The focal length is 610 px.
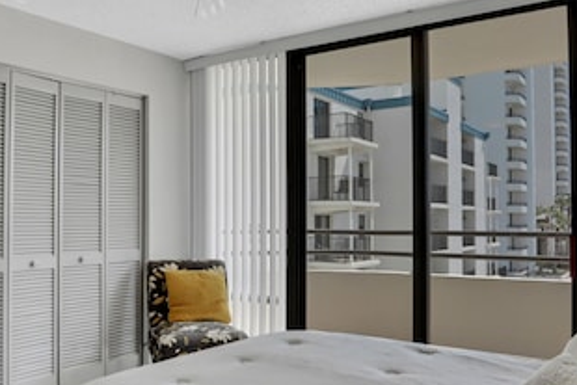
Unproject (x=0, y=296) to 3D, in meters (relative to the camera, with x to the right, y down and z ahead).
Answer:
(-1.80, 0.65, 3.58)

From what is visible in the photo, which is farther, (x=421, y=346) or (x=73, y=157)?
(x=73, y=157)

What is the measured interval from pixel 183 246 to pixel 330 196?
1994mm

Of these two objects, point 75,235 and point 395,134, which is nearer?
point 75,235

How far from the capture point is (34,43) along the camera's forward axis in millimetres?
3804

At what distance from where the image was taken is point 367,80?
5.73 meters

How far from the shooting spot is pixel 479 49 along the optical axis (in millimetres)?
4970

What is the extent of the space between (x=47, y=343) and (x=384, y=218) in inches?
140

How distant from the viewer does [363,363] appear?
6.95 ft

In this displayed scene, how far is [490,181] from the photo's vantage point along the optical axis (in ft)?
19.6

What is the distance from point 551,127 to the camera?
5.46 m

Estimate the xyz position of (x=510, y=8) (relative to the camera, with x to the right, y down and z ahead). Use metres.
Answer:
(1.28, -1.07, 3.78)

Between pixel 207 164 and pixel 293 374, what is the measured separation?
315 centimetres

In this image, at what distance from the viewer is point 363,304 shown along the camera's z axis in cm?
561

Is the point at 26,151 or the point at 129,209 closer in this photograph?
the point at 26,151

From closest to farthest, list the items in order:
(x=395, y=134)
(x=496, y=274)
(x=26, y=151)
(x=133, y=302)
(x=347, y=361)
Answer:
(x=347, y=361) < (x=26, y=151) < (x=133, y=302) < (x=496, y=274) < (x=395, y=134)

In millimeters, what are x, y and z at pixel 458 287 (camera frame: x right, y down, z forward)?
(1404, 807, 5284)

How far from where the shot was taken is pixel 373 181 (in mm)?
6377

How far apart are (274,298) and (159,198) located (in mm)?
1204

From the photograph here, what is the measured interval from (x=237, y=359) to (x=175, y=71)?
10.8 ft

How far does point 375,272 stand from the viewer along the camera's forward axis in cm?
558

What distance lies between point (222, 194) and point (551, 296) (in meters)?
2.66

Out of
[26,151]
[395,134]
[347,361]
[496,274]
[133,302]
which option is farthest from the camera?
[395,134]
